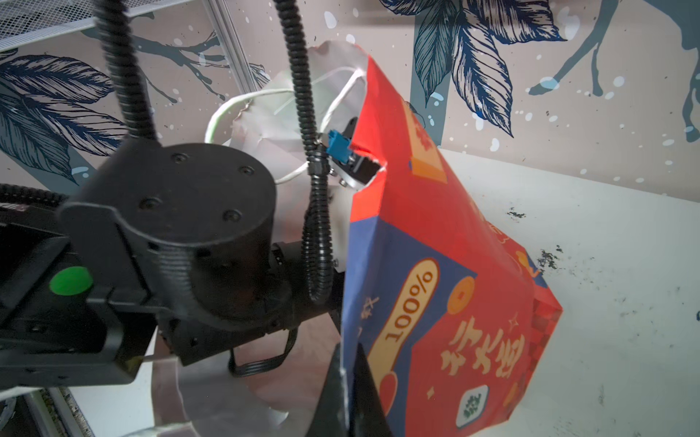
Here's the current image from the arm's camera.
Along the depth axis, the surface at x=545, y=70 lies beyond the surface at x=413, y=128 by 12.4 inches.
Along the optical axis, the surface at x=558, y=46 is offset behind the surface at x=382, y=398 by 11.8 inches.
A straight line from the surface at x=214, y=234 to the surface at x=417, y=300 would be 3.2 inches long.
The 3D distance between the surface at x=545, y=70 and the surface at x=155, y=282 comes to 23.1 inches.
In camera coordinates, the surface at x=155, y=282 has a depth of 3.9 inches.
